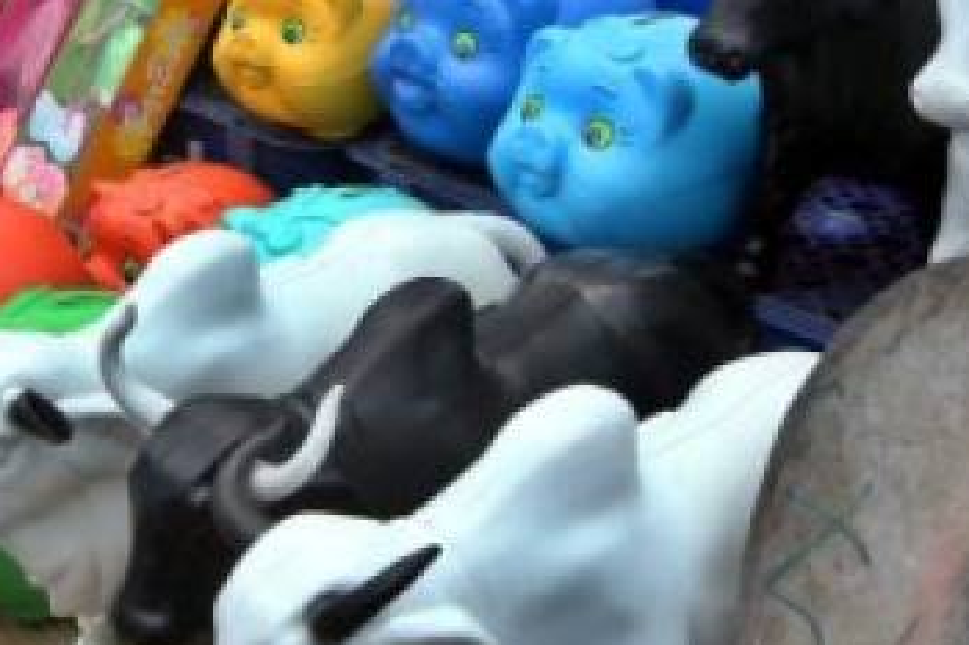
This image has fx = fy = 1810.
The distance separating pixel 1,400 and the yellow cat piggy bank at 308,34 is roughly 0.401 m.
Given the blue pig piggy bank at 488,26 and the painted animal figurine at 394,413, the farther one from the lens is the blue pig piggy bank.
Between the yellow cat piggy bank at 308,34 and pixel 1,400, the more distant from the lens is the yellow cat piggy bank at 308,34.
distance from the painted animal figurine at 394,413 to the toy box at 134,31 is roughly 0.584 m
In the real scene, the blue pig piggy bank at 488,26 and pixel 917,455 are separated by 0.434 m, point to point.
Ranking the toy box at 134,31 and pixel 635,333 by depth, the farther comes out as the toy box at 134,31.
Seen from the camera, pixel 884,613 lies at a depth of 0.688 m.
